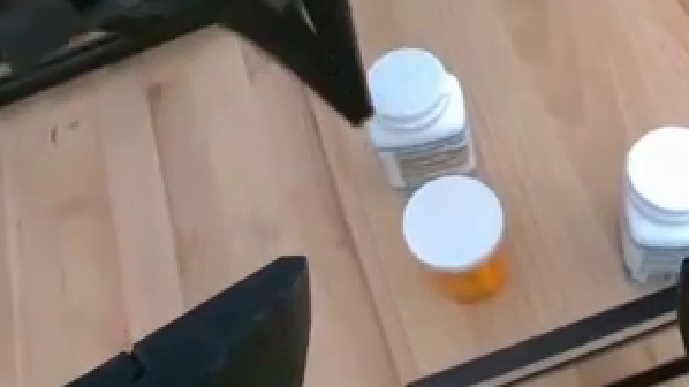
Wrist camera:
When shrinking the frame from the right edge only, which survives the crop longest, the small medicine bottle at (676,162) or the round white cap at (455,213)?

the round white cap

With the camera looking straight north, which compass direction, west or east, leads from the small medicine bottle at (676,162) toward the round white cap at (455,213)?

west

